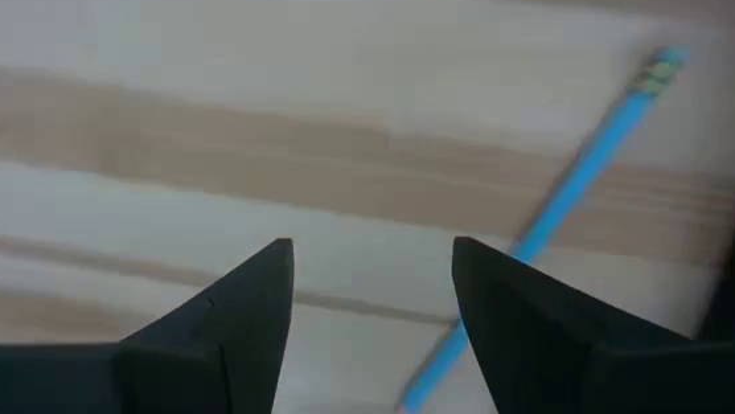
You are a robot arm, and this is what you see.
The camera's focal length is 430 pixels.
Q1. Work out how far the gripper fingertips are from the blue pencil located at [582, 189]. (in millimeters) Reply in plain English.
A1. The Euclidean distance from the gripper fingertips to the blue pencil located at [582, 189] is 107 mm.

